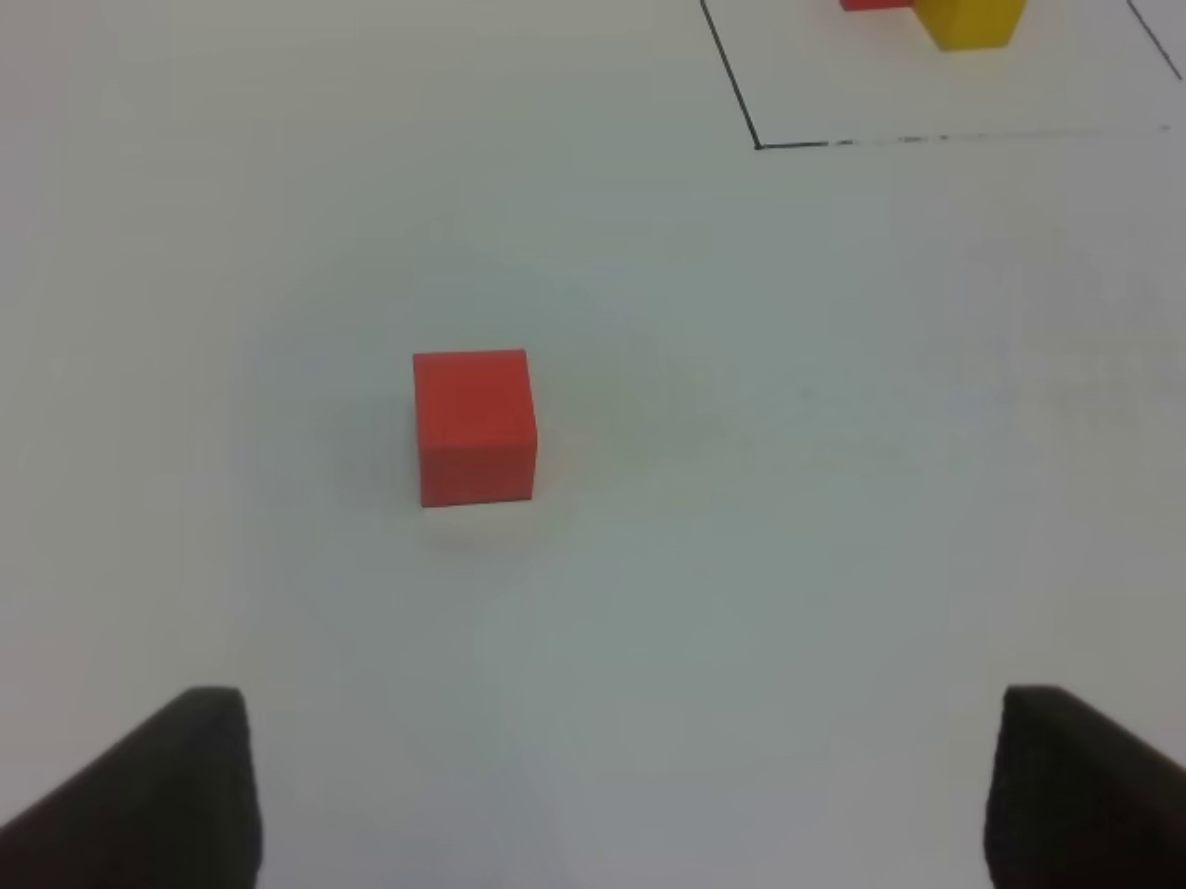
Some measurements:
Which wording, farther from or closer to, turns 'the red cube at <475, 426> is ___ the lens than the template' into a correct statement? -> closer to
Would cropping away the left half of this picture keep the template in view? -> yes
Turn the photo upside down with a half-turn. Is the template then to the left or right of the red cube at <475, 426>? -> left
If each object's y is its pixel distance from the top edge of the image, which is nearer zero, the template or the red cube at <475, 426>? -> the template
